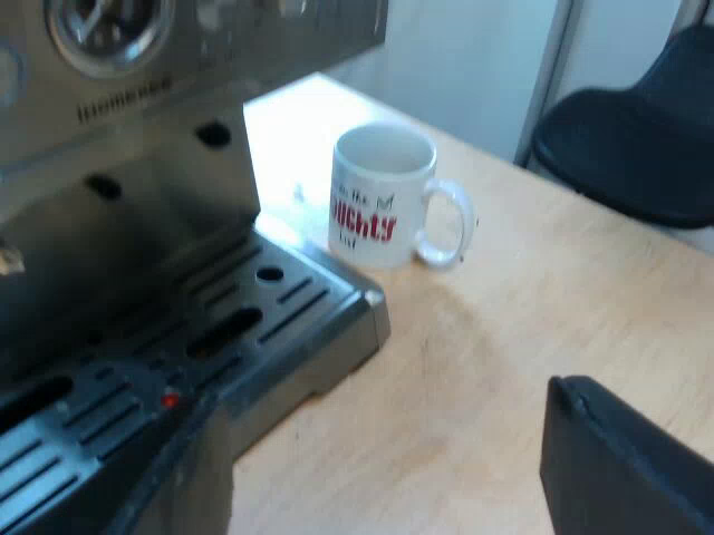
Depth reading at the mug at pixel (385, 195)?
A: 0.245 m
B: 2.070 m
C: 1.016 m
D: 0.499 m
D
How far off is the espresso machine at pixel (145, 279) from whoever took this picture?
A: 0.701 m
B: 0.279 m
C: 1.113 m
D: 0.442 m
D
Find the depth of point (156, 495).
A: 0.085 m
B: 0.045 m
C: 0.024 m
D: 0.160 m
A
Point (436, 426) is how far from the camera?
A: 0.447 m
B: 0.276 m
A
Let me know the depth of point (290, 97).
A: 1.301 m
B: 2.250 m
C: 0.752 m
C
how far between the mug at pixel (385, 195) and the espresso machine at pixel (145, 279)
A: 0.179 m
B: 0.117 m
A
